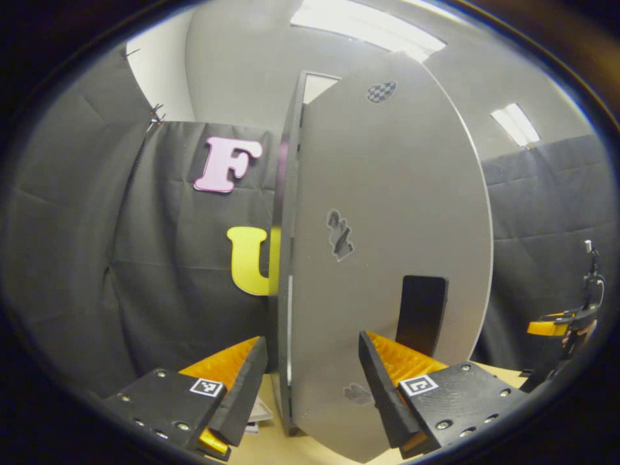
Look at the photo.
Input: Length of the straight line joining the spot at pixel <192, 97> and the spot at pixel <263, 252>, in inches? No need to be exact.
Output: Approx. 86 in.
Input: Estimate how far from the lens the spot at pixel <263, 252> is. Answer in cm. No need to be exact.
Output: Approx. 88 cm.
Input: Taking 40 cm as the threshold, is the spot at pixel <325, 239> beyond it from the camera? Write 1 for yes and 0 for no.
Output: 0
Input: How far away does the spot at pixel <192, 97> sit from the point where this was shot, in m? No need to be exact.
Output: Approx. 1.51 m.
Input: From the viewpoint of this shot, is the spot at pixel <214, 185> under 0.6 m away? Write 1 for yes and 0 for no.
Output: 0
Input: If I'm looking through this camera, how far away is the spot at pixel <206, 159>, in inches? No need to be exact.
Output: Approx. 33 in.
